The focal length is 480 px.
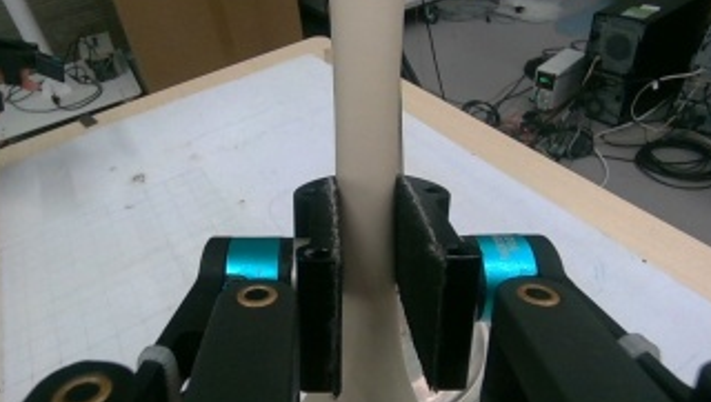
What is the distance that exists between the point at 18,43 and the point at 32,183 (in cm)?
17.8

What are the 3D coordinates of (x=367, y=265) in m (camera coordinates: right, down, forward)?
(0.002, 0.014, 0.108)

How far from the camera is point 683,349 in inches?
13.35

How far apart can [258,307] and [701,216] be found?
5.200ft

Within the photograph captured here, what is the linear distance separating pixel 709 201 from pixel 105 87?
2296 millimetres

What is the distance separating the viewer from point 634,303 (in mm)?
371

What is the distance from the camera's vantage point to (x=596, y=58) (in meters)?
1.620

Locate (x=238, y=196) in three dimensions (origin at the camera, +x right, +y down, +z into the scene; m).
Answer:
(-0.131, -0.005, 0.530)

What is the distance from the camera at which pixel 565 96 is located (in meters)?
1.750

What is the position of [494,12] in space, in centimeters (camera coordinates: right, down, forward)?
(71.4, -98.0, 256.1)

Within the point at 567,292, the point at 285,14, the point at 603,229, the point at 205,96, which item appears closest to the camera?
the point at 567,292

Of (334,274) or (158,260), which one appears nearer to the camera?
(334,274)

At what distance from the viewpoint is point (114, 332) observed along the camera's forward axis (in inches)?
15.79

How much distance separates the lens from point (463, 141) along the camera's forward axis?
56.2 centimetres

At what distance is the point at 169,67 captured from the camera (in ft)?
6.613

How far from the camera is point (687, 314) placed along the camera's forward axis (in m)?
0.359

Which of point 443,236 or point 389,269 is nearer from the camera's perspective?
point 443,236

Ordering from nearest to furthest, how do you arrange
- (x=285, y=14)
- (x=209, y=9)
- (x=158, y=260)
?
(x=158, y=260) < (x=209, y=9) < (x=285, y=14)

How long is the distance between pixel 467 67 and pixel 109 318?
1.975 metres

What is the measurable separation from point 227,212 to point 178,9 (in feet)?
5.563

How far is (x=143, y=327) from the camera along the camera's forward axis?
40.1 centimetres

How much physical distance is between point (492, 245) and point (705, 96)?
1798mm

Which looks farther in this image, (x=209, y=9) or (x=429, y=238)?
(x=209, y=9)
